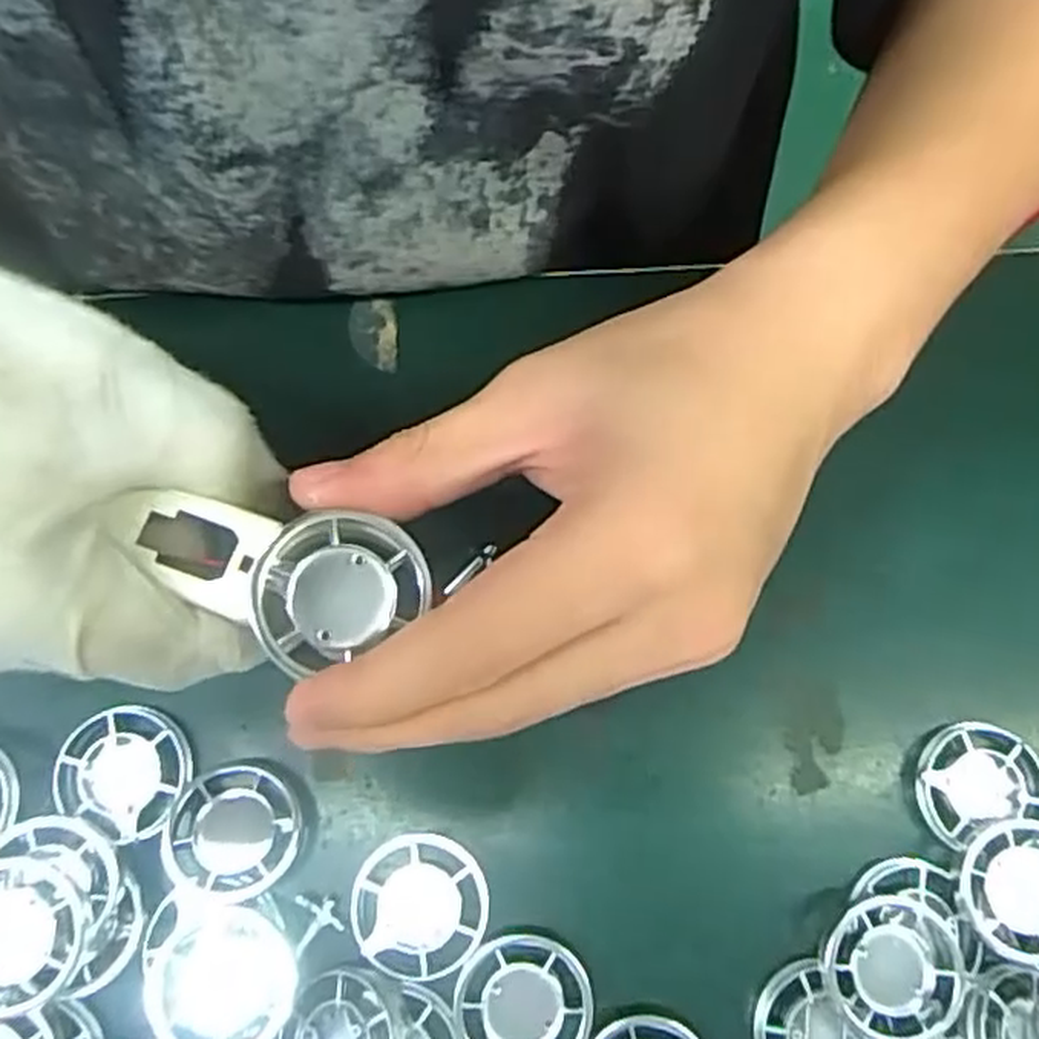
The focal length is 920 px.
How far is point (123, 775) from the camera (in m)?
0.263
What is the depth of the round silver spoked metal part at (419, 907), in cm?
26.4
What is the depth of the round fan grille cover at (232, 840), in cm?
26.5
